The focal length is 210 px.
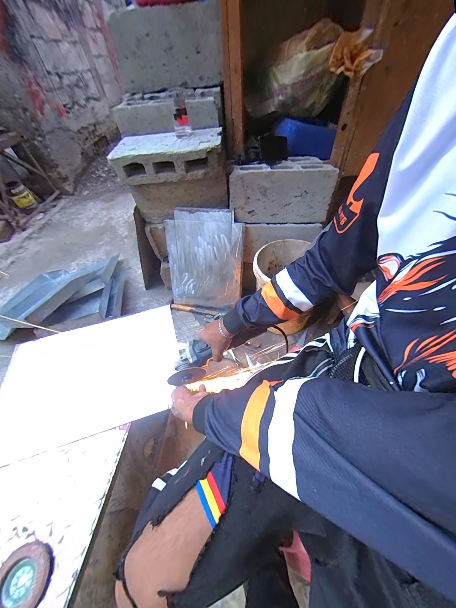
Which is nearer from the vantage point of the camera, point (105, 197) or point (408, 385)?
point (408, 385)

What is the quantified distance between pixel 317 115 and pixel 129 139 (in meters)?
0.773

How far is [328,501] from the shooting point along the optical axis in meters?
0.150

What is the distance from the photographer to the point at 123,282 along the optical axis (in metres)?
1.291

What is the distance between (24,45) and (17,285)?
5.924ft

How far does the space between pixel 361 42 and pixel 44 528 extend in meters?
1.518

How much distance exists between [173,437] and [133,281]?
3.059 ft

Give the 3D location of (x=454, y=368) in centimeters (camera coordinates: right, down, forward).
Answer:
(14.7, 4.2, 13.6)

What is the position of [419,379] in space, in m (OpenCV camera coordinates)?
(0.145, 0.057, 0.159)

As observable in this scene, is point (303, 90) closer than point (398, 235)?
No

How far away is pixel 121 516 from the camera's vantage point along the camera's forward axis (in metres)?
0.645

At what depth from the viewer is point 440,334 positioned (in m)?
0.181

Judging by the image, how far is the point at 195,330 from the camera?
3.412 ft

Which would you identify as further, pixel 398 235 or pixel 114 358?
pixel 114 358

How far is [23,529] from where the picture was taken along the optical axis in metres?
0.406

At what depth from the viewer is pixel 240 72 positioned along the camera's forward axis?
2.430 feet

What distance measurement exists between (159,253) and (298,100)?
860 mm

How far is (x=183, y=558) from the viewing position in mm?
219

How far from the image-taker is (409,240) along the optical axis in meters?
0.204

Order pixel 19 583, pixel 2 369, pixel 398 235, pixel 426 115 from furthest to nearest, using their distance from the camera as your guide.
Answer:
pixel 2 369, pixel 19 583, pixel 398 235, pixel 426 115

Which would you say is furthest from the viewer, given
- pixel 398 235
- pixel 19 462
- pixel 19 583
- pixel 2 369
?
pixel 2 369

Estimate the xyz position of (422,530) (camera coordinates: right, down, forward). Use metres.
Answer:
(0.099, 0.116, 0.107)

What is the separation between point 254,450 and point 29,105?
2.819 m
